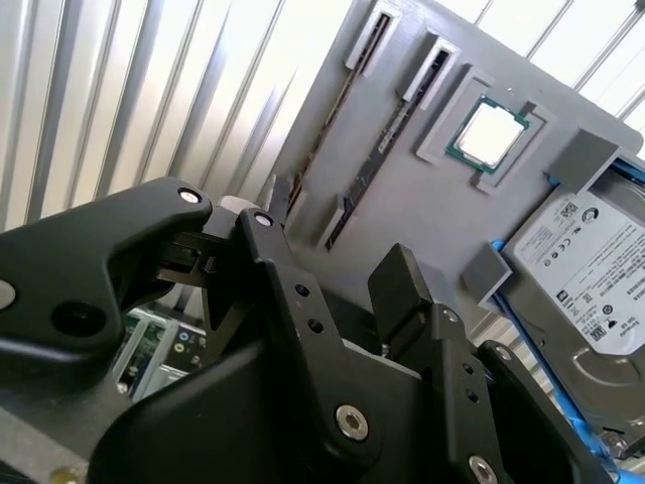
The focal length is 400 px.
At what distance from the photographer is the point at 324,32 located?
0.224m

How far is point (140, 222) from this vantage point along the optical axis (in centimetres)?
8.3

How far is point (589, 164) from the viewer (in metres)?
0.231

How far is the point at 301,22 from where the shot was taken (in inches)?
8.74

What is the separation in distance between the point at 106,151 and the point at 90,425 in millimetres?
248

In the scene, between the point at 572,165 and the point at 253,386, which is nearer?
the point at 253,386

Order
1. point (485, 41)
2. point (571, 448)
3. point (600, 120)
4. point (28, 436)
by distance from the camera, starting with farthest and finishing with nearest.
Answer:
point (600, 120)
point (485, 41)
point (571, 448)
point (28, 436)

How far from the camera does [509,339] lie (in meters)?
0.343

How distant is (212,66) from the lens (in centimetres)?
23.4

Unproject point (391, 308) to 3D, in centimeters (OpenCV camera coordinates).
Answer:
(2.3, 2.2, 13.3)

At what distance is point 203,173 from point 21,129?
117mm

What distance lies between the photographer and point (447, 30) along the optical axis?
22.1 cm

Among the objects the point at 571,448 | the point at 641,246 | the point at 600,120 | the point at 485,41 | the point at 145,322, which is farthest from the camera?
the point at 145,322

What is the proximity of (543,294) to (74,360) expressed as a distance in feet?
0.820

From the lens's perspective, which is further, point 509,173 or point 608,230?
point 509,173

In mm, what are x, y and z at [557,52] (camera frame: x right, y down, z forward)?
(139, -111, 232)

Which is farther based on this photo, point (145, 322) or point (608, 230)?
point (145, 322)

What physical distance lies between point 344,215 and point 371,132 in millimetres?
55

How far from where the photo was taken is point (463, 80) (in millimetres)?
223

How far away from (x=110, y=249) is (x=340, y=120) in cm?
19.7

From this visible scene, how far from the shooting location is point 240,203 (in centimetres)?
12.4

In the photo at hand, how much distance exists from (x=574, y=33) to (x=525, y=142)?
6.4 cm

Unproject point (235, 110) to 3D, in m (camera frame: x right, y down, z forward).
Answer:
(-0.053, -0.081, 0.246)
